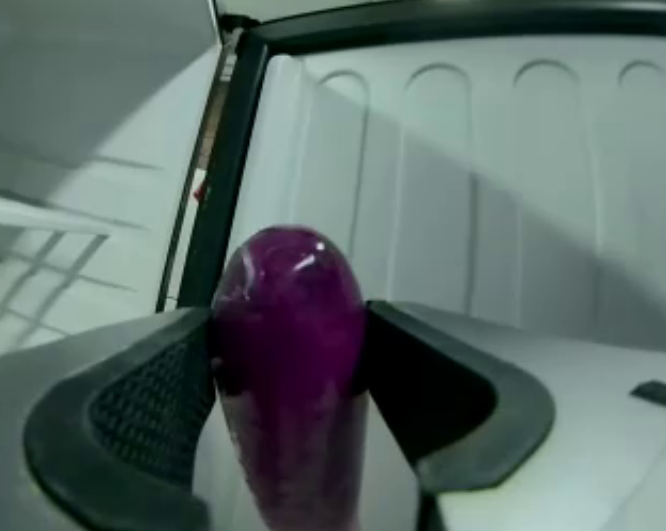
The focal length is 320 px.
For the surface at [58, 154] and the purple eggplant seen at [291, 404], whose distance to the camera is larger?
surface at [58, 154]

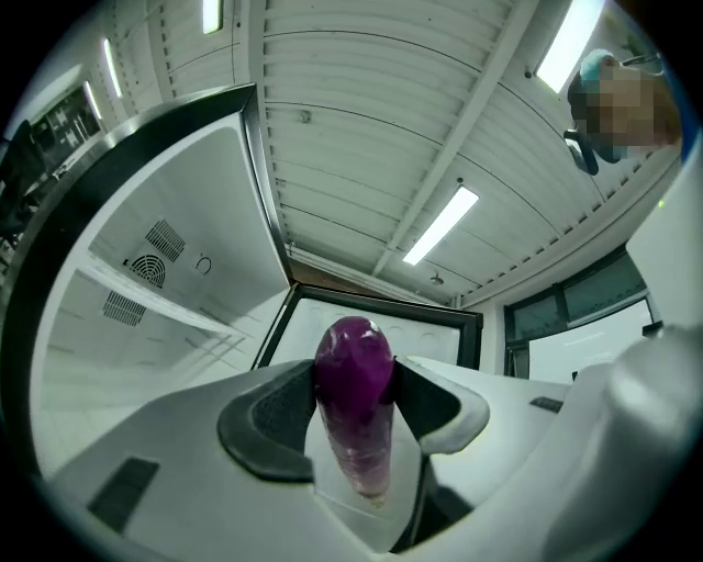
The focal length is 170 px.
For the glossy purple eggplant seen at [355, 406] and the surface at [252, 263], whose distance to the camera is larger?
surface at [252, 263]

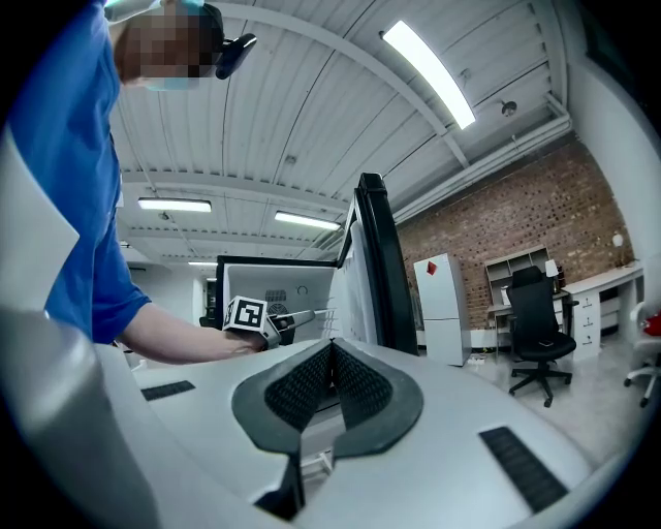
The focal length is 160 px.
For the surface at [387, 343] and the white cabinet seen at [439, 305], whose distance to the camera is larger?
white cabinet seen at [439, 305]

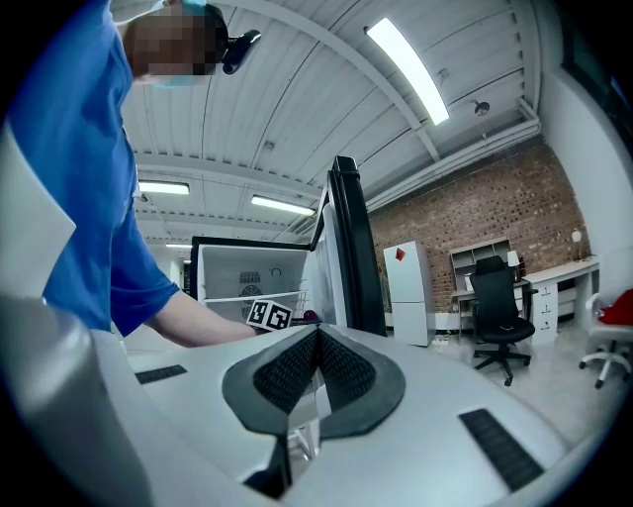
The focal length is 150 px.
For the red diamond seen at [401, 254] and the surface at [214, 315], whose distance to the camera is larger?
red diamond seen at [401, 254]

